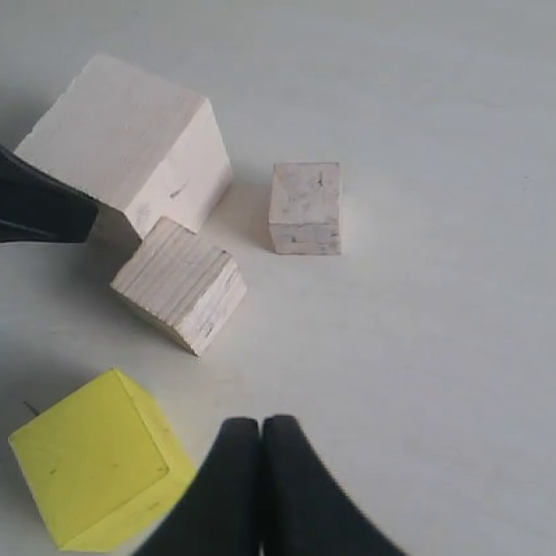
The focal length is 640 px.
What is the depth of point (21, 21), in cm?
50.4
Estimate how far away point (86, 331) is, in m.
0.393
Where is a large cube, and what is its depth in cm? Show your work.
Location: (131, 148)
Edges: (63, 93), (217, 198)
Span in pixels = √((217 - 63)² + (198 - 93)²) = 186 px
Actual span ≈ 10.8 cm
Depth = focal length · actual span / span in pixels = 640 · 10.8 / 186 = 37.2 cm
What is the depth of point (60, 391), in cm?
38.1
